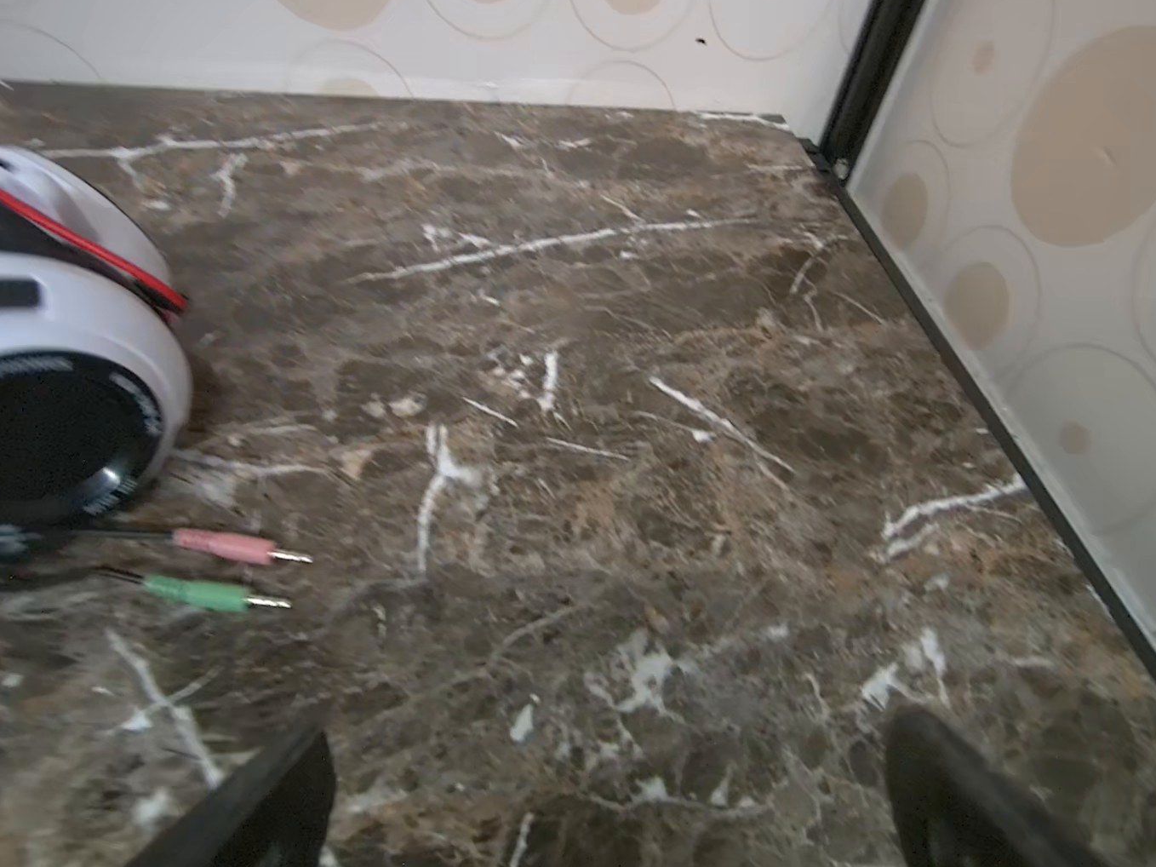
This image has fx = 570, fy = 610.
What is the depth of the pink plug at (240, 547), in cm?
21.6
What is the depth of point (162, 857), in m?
0.065
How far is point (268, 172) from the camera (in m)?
0.381
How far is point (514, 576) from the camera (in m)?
0.230
